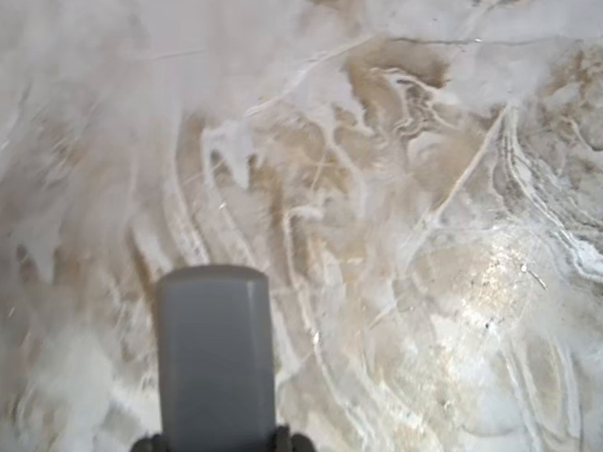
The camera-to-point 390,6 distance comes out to 244 mm.
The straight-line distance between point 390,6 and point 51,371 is 211 mm.
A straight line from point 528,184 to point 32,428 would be 233 mm long.
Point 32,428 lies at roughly 232 mm from the camera.
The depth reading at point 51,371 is 232 mm.
